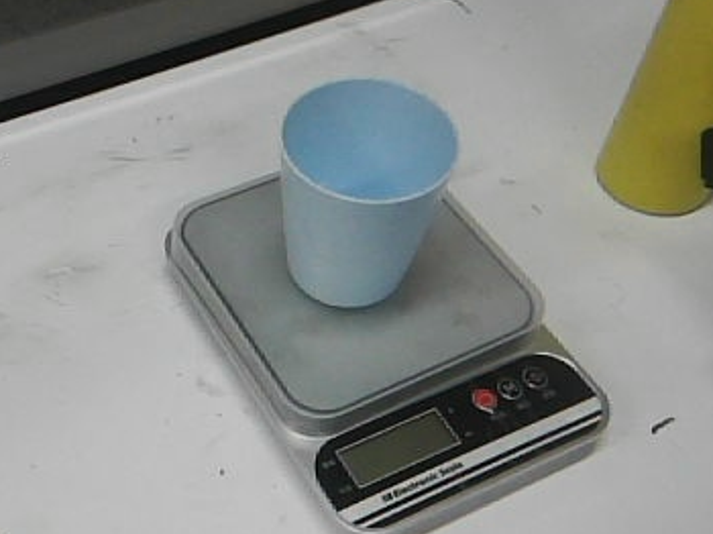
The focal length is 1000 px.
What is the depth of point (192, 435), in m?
0.472
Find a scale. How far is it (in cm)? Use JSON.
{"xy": [418, 404], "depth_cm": 45.7}
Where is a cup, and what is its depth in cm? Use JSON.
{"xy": [369, 145], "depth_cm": 45.6}
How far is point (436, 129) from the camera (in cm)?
42.6
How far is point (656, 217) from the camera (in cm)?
56.2
